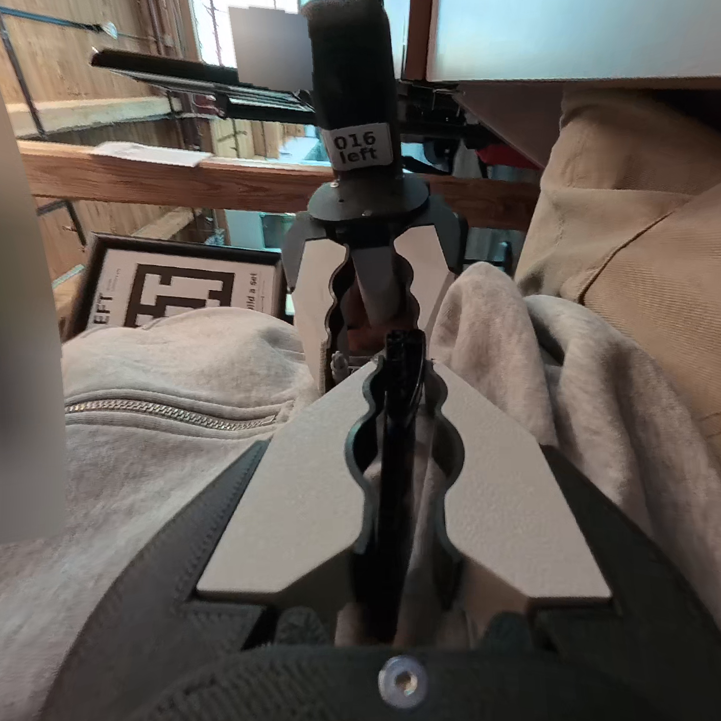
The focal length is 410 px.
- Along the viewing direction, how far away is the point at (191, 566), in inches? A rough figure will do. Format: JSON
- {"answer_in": 3}
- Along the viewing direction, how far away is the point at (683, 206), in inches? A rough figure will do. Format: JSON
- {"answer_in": 6}
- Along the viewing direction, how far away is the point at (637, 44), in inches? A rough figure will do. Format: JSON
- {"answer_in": 6}
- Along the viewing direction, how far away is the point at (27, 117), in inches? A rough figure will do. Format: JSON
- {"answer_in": 131}
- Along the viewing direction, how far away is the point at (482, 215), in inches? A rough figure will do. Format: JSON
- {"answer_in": 75}
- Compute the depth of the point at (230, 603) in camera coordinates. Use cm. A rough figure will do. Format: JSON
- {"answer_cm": 6}
